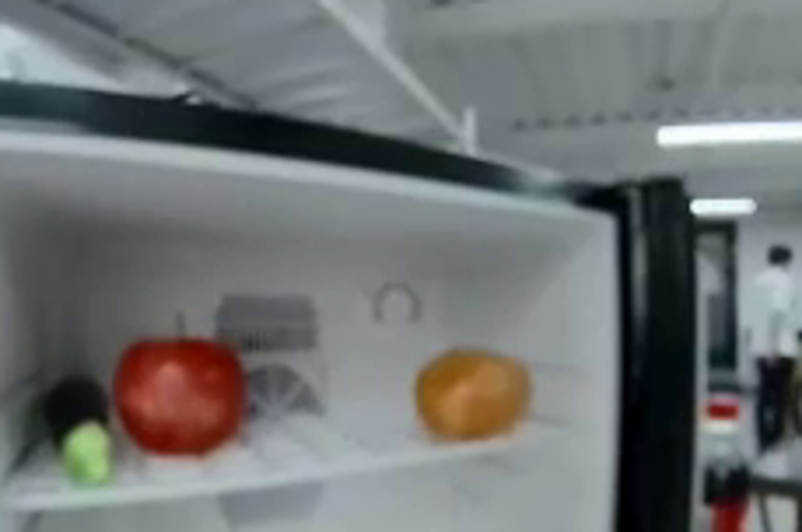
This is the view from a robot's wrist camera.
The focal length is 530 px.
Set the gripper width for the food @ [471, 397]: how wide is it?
3.0 inches
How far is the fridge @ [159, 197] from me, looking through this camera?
10.4 inches
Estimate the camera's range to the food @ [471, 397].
13.2 inches
